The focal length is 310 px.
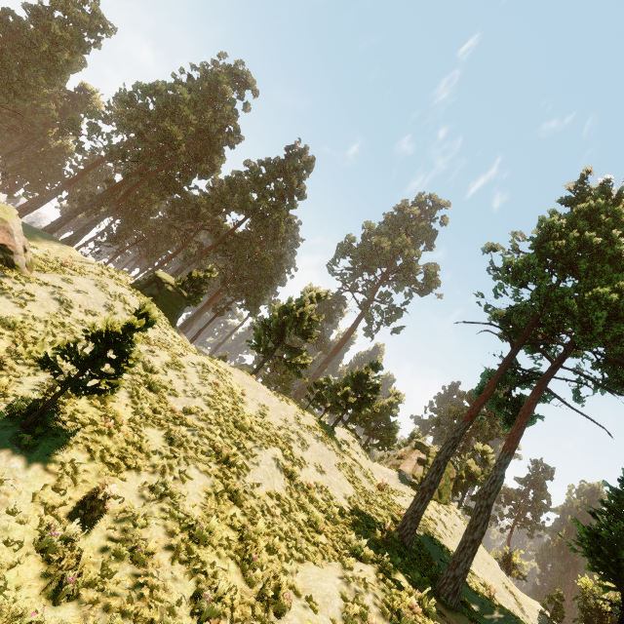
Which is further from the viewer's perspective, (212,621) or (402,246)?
(402,246)

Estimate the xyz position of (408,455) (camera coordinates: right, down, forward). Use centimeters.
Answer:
(816, 1222, 2652)

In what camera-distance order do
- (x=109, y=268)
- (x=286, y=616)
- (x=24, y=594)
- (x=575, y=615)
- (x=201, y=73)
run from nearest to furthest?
1. (x=24, y=594)
2. (x=286, y=616)
3. (x=109, y=268)
4. (x=201, y=73)
5. (x=575, y=615)

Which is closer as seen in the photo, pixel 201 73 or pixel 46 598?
pixel 46 598

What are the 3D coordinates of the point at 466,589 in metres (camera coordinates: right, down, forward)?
(6.92, 12.41, 13.96)

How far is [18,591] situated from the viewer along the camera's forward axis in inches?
180

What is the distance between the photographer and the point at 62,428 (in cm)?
749

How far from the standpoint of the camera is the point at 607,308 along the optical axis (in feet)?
51.3

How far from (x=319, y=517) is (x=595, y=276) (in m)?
17.0

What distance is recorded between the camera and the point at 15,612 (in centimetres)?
430

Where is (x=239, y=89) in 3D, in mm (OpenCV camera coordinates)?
(-12070, -37020, 51844)

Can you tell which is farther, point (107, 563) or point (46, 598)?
point (107, 563)

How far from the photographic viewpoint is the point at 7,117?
52781mm

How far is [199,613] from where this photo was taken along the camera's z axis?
5.54 meters

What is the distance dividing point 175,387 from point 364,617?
10389 millimetres

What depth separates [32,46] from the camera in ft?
149

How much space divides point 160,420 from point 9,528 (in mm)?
5462

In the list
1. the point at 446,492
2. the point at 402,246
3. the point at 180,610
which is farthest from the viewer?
the point at 402,246

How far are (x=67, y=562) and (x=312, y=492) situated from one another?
354 inches

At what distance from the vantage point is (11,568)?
15.5ft

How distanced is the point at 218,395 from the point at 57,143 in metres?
76.8

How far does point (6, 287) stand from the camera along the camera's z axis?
40.6 feet

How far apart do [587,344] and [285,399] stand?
16183 millimetres
